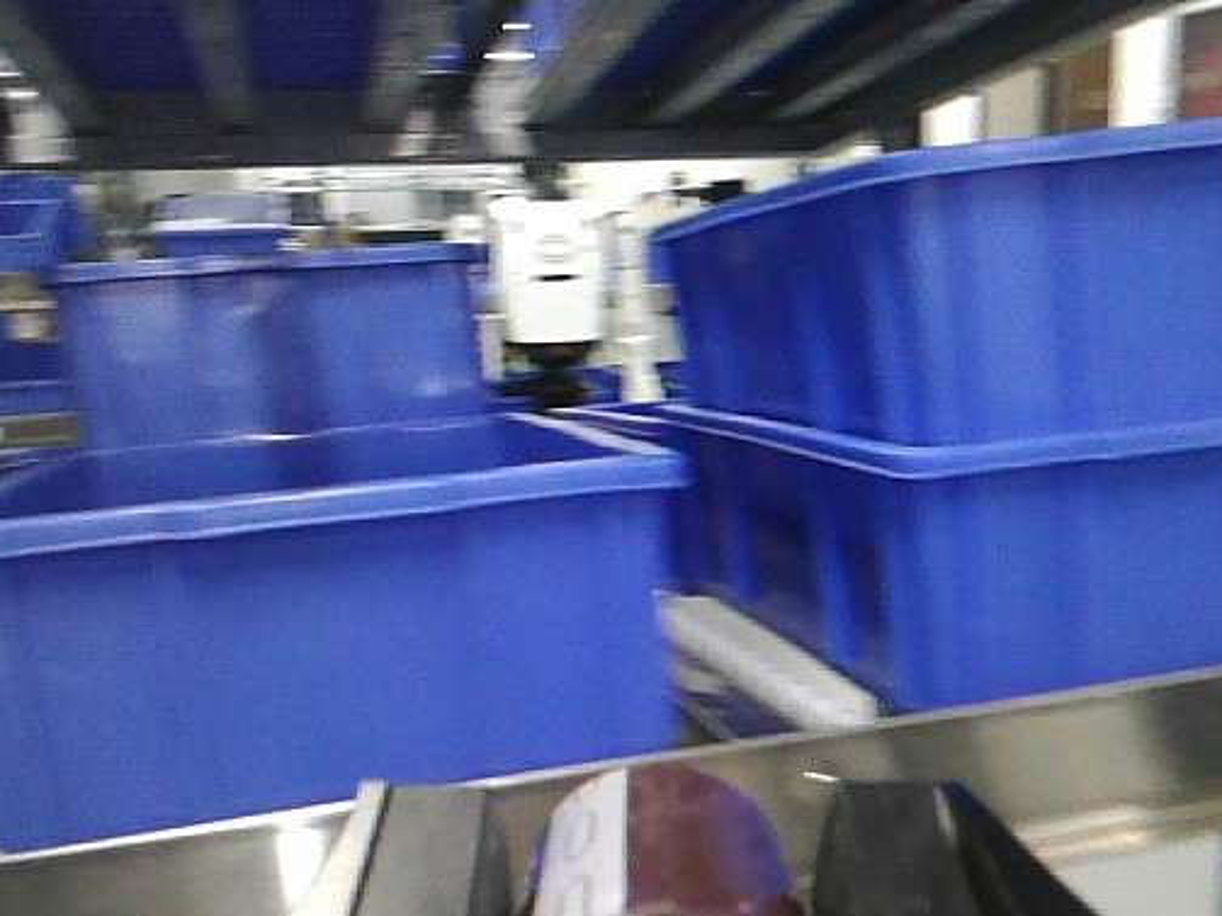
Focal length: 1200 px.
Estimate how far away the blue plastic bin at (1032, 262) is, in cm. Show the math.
Physical size ≈ 16.3 cm
Edge pixels: (1020, 139), (1051, 434)
Apparent size = √((1051 - 1020)² + (434 - 139)²) = 297 px
Distance from the camera = focal length × physical size / apparent size = 1200 × 16.3 / 297 = 65.9 cm
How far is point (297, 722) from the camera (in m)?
0.594
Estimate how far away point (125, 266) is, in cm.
106.9
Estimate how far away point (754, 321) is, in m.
0.909
